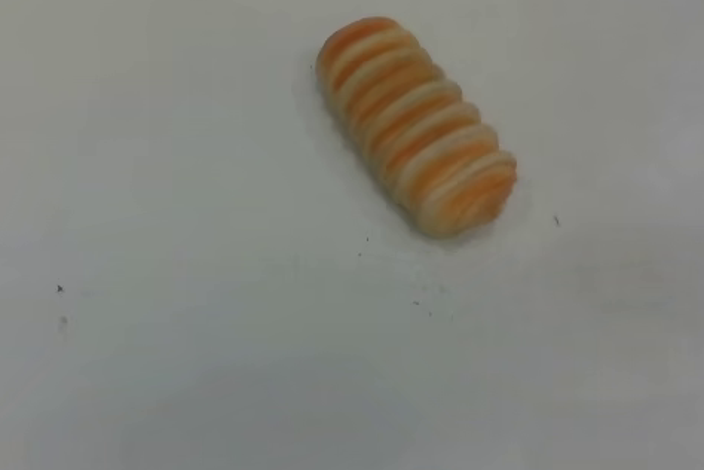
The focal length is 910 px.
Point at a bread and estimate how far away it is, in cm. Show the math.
Pixel: (424, 140)
Edge pixels: (367, 165), (458, 90)
Size in pixels = √((458 - 367)² + (165 - 90)²) = 118 px
Real size ≈ 6.2 cm
Depth = focal length · real size / size in pixels = 910 · 6.2 / 118 = 47.8 cm
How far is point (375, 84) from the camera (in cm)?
50.1
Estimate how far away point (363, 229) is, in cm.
50.2
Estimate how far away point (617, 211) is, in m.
0.498
